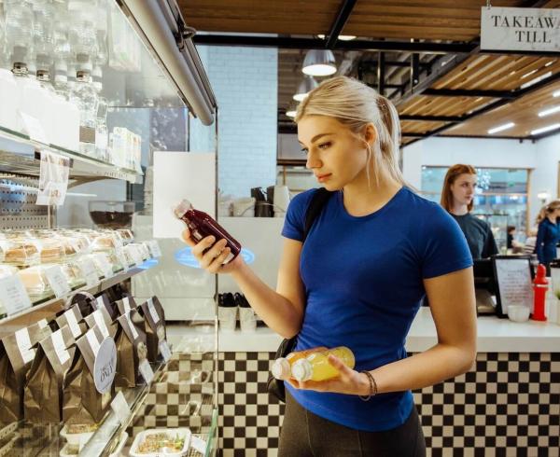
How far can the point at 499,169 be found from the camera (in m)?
12.8

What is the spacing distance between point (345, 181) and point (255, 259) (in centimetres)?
161

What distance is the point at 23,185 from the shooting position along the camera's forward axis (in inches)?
62.9

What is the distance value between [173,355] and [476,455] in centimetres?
167

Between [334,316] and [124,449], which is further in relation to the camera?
[124,449]

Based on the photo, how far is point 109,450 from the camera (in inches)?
46.3

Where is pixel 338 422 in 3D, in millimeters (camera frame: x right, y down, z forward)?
(143, 478, 1176)

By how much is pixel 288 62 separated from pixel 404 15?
634cm

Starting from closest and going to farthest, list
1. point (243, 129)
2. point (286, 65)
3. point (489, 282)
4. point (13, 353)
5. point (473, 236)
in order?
point (13, 353) < point (489, 282) < point (473, 236) < point (243, 129) < point (286, 65)

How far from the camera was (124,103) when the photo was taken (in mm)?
1951

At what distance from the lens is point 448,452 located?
2.46 m

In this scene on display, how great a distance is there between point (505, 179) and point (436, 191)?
209 cm

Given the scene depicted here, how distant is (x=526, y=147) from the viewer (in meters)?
12.6

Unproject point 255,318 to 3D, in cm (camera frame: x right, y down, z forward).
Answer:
(-13, 47, 251)

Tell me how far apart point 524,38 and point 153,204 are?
2433 millimetres

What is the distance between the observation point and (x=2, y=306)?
779 mm

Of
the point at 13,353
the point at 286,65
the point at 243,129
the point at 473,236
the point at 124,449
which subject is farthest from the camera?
the point at 286,65

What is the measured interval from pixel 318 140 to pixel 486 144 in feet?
41.8

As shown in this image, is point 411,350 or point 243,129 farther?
point 243,129

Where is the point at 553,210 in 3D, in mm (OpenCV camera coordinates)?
(4327, -288, 7594)

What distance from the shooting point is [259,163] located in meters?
6.08

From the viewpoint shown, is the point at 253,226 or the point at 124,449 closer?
the point at 124,449

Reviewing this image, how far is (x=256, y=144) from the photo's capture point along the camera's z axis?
239 inches
